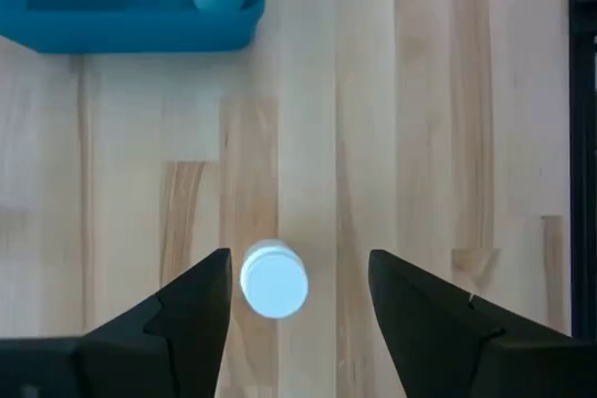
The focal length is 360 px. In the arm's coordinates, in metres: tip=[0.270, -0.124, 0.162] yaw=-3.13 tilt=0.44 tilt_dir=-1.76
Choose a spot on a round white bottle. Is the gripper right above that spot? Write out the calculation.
Round white bottle: pixel (274, 281)
Where the gripper would land: (270, 249)
Error right in the picture: about 0.001 m
Error up in the picture: about -0.017 m
Picture right, in the arm's axes = (cos(yaw), sin(yaw)) = (cos(-3.13), sin(-3.13)) = (-1.000, -0.012)
Picture up, in the arm's axes = (-sin(yaw), cos(yaw)) = (0.012, -1.000)
Move = error right * picture right + error up * picture up = 0.001 * (-1.000, -0.012) + (-0.017) * (0.012, -1.000) = (-0.001, 0.017) m
Goal = tip + move = (0.270, -0.124) + (-0.001, 0.017) = (0.269, -0.107) m
Distance to move = sqrt((-0.001)^2 + 0.017^2) = 0.017 m
Lined up (within 0.02 m)? 0.017 < 0.02, so yes
